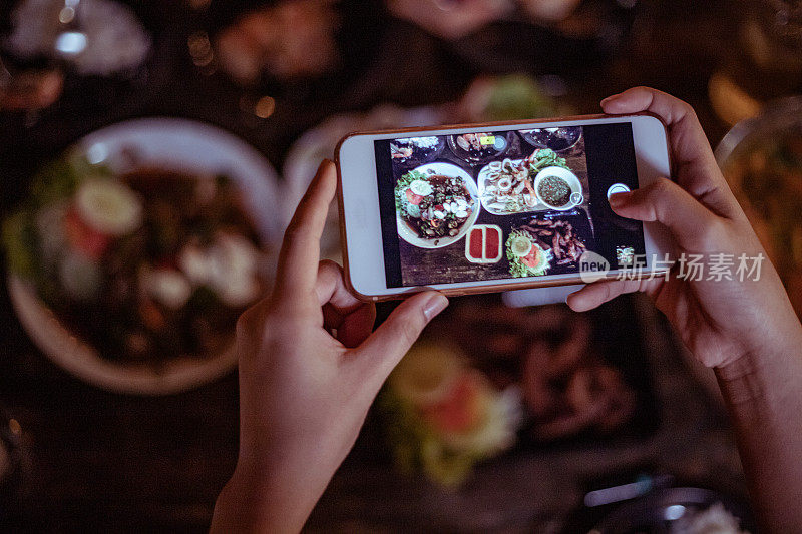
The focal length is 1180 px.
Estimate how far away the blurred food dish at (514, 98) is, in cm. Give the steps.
Edges: (457, 114), (570, 107)
Actual size ≈ 6.2 cm
Apparent size = sqrt((570 - 457)^2 + (114 - 107)^2) = 113 px
Distance = focal length * actual size / apparent size = 1180 * 6.2 / 113 = 64.7 cm
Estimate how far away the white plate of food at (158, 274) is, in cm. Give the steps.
Edges: (0, 234), (281, 232)
Actual size ≈ 14.9 cm
Apparent size = sqrt((281 - 0)^2 + (234 - 232)^2) = 281 px
Distance = focal length * actual size / apparent size = 1180 * 14.9 / 281 = 62.6 cm
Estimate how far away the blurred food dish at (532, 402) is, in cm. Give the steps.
Edges: (381, 415), (640, 340)
Actual size ≈ 14.7 cm
Apparent size = sqrt((640 - 381)^2 + (415 - 340)^2) = 270 px
Distance = focal length * actual size / apparent size = 1180 * 14.7 / 270 = 64.2 cm
